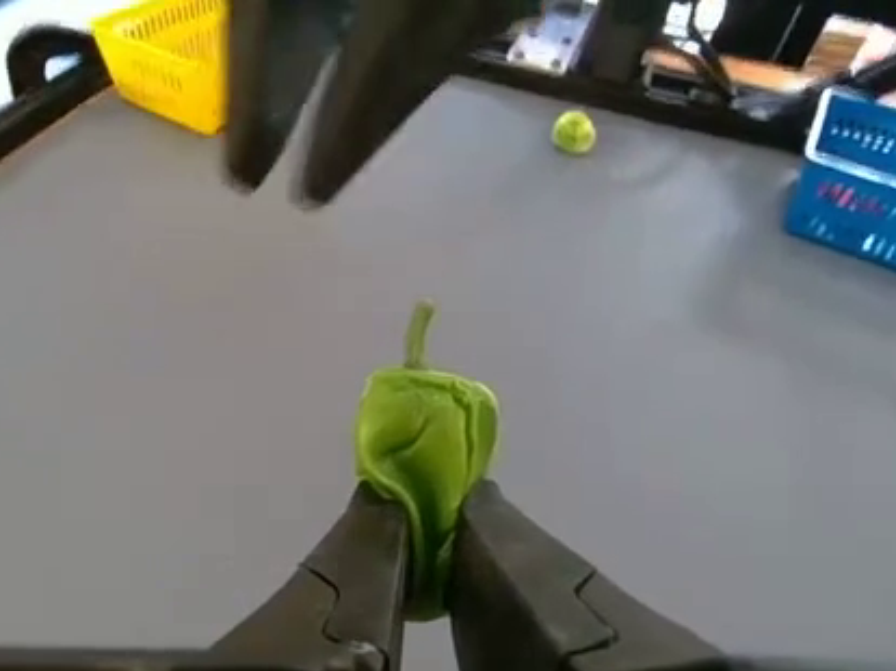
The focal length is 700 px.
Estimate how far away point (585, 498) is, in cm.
31.0
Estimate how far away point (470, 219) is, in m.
0.45
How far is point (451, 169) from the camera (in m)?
0.49
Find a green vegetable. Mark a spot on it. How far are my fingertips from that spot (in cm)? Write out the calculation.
Where the fingertips would meet: at (409, 519), depth ~ 11.0 cm
Green vegetable: at (427, 440), depth ~ 10.1 cm
Forward = object depth - fingertip depth = 10.1 - 11.0 = -0.9 cm
Right of the fingertips ~ 0.2 cm
Down from the fingertips ~ -1.3 cm
Straight-line distance = sqrt(forward**2 + right**2 + down**2) = sqrt((-0.9)**2 + 0.2**2 + (-1.3)**2) = 1.6 cm
